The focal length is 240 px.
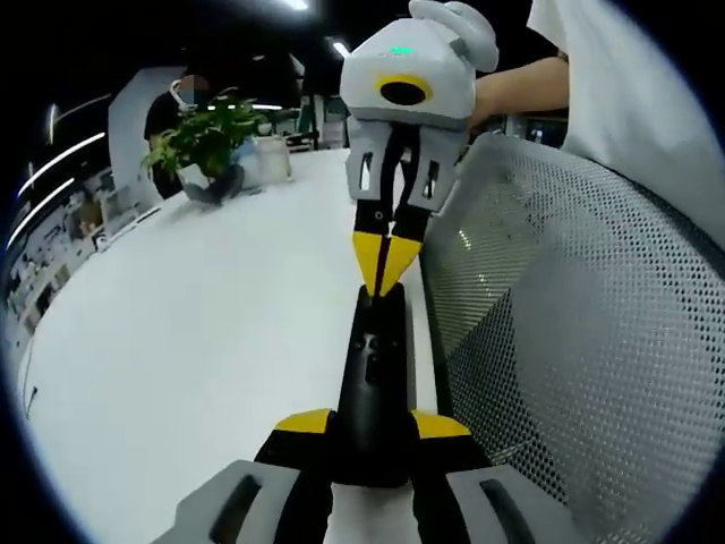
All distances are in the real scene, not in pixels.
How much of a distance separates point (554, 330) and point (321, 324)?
17.3 centimetres

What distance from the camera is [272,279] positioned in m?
0.233

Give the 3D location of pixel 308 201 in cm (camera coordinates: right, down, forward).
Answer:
(-13.0, -18.0, 43.0)

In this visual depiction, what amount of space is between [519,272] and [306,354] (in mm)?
173

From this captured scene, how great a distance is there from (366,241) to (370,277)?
0.085 feet

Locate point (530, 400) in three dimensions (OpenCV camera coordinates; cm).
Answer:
(10.6, 7.3, 12.6)

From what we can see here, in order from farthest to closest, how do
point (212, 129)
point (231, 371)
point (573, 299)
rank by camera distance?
point (212, 129)
point (231, 371)
point (573, 299)

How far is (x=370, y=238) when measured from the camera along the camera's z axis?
16.2cm

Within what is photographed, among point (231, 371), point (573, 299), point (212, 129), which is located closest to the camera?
point (573, 299)

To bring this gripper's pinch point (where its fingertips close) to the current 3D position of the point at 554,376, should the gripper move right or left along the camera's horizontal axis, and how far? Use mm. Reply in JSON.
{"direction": "right", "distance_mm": 119}

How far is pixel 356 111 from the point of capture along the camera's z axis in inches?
4.79

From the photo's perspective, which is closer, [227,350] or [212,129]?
[227,350]

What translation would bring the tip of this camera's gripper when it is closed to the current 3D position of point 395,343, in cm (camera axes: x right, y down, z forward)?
(1.6, -1.8, 2.7)

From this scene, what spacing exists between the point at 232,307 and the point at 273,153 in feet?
1.669

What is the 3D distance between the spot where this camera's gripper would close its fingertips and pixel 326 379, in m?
0.039

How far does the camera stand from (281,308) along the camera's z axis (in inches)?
7.87

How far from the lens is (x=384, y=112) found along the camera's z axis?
11.9 centimetres

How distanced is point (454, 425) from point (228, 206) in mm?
591

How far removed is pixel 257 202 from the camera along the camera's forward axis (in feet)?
1.487

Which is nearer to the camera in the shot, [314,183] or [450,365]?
[450,365]

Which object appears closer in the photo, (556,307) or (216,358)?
(556,307)

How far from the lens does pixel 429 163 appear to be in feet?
0.461

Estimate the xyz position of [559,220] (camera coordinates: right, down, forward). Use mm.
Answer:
(135, -54, 132)

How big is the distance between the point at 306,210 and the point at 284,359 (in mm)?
304

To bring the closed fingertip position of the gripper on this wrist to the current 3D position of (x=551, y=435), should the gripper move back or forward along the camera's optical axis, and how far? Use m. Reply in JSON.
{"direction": "back", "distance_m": 0.021}

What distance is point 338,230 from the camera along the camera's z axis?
31.8cm

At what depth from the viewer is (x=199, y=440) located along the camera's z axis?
102 mm
